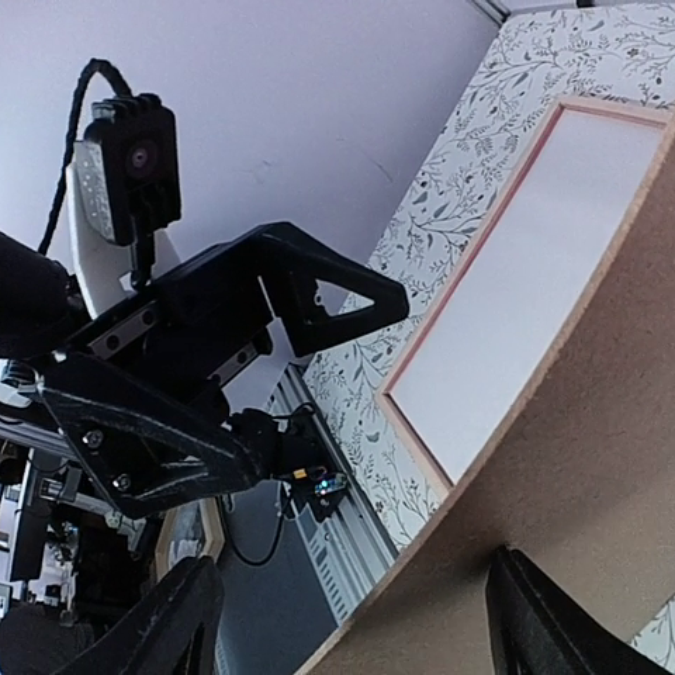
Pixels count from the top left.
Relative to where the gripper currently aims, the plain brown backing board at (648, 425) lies 6.7 centimetres to the right and 3.0 centimetres up.
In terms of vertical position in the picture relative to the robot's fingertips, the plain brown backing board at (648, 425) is further up.
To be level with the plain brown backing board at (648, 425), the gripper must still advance 1.1 centimetres.
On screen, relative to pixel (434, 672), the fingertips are higher.
